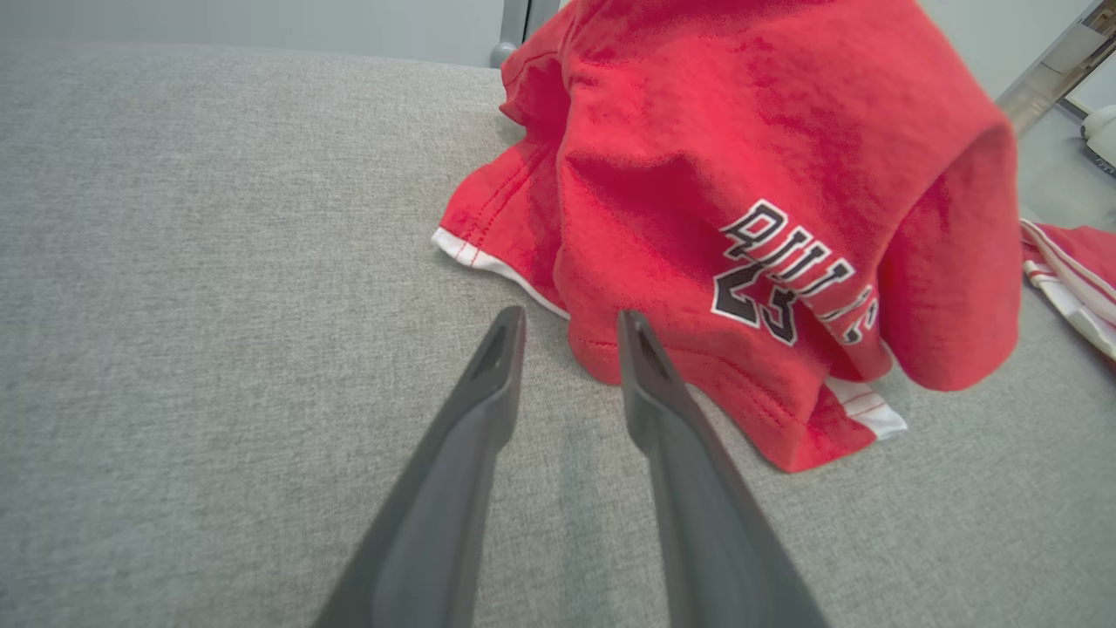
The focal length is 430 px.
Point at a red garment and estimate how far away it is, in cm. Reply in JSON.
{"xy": [753, 184], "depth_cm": 10.7}
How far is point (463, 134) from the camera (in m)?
0.218
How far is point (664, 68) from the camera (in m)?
0.112
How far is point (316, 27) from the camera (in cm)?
51.1
